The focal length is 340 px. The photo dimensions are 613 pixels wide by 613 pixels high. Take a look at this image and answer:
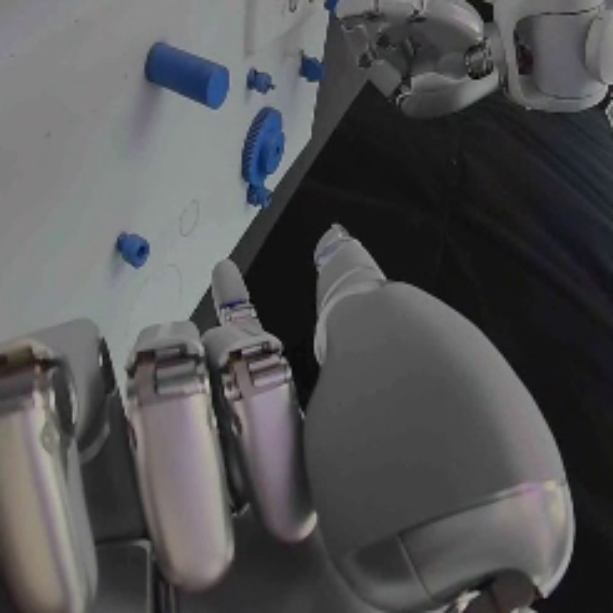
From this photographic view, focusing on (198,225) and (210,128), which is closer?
(210,128)

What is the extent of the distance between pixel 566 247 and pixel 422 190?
23.45 inches

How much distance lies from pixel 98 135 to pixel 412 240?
2.747 ft

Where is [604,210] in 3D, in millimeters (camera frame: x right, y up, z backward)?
(1425, 362, -1170)

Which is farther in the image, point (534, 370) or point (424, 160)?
point (424, 160)

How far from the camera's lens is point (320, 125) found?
0.480 metres

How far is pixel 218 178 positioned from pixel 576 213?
1.482 meters

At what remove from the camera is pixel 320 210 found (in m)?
0.862

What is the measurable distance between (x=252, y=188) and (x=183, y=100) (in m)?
0.150

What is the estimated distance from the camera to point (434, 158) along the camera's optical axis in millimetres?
1054

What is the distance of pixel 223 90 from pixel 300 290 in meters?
0.616

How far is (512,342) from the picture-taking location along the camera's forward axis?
29.94 inches

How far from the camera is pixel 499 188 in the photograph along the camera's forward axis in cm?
104.8

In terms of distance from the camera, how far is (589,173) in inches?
51.44

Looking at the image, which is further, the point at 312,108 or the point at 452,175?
the point at 452,175

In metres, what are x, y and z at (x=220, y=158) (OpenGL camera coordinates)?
(-0.068, 0.092, -0.247)

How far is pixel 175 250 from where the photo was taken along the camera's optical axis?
0.769 feet

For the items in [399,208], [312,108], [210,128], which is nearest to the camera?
[210,128]

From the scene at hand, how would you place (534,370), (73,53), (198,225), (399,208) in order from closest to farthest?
(73,53)
(198,225)
(534,370)
(399,208)

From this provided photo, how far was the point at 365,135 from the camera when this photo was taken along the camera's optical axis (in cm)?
104.6

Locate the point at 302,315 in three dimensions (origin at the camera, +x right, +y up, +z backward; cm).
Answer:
(-0.8, -1.5, -71.5)

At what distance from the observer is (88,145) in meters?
0.116

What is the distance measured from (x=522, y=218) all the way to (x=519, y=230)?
2.68 inches
